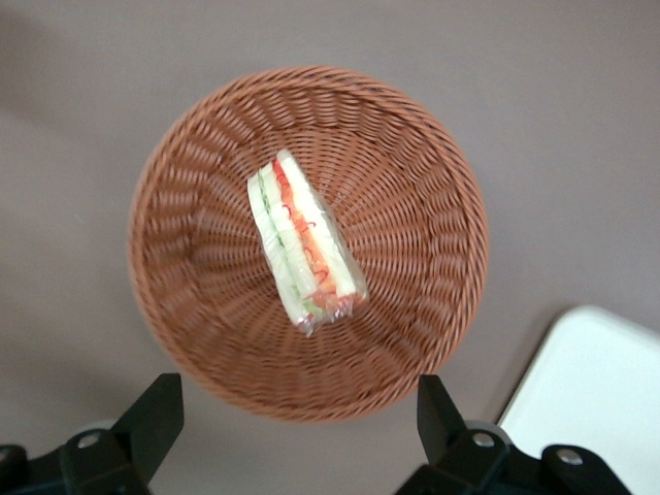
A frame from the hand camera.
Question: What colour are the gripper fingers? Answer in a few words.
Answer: Black

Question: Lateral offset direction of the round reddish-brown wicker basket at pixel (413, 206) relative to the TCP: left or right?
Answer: right

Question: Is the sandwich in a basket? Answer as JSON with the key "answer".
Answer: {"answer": "yes"}

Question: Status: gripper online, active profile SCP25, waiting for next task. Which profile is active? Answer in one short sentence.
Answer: The active profile is SCP25.

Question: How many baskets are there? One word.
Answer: One

